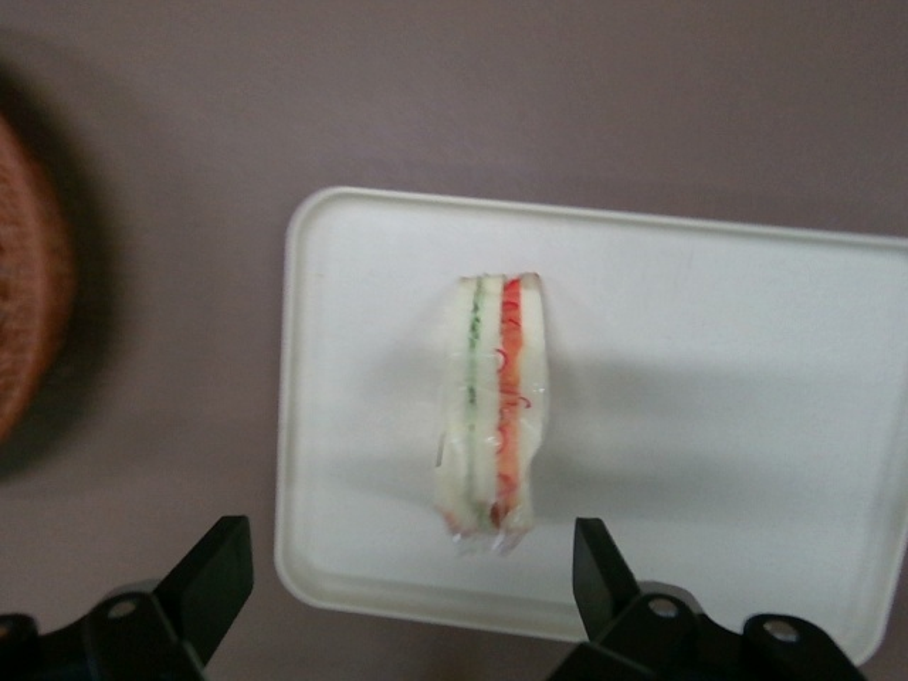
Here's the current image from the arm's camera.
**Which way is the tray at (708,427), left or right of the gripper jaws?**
right

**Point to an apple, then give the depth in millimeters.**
no apple in view

